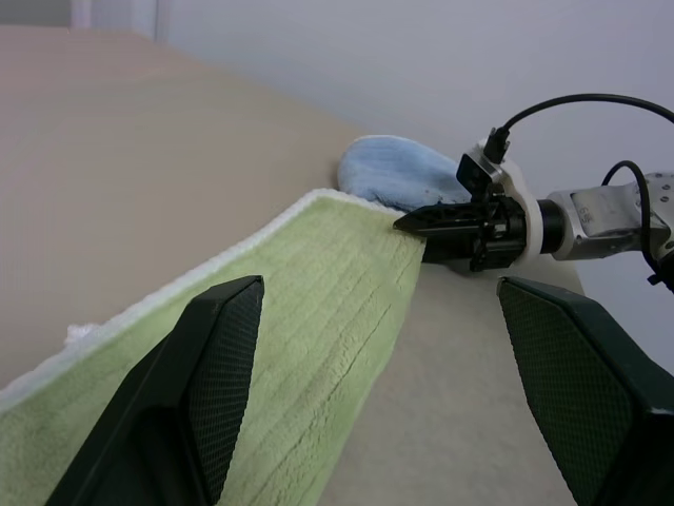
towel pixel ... <295, 327>
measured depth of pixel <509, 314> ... 10.1 centimetres
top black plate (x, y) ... not in view
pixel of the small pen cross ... not in this picture
